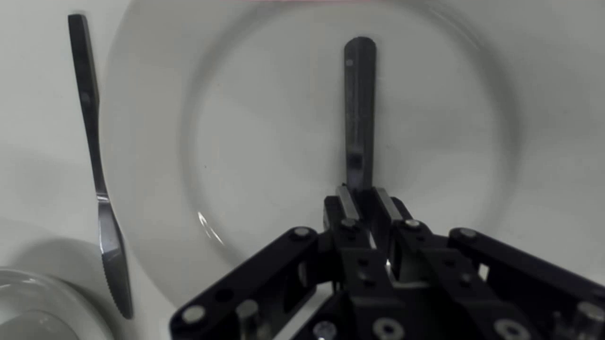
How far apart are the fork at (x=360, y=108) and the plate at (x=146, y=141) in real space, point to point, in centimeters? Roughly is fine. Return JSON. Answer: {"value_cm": 13}
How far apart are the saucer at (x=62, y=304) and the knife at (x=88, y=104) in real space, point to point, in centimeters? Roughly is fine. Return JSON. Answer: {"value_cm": 15}
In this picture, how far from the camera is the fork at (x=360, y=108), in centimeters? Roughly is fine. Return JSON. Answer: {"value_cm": 16}
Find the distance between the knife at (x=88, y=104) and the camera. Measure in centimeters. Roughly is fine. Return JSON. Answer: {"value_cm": 20}
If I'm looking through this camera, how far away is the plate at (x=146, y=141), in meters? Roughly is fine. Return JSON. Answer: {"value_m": 0.19}
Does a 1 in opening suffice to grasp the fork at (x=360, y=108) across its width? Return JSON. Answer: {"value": true}
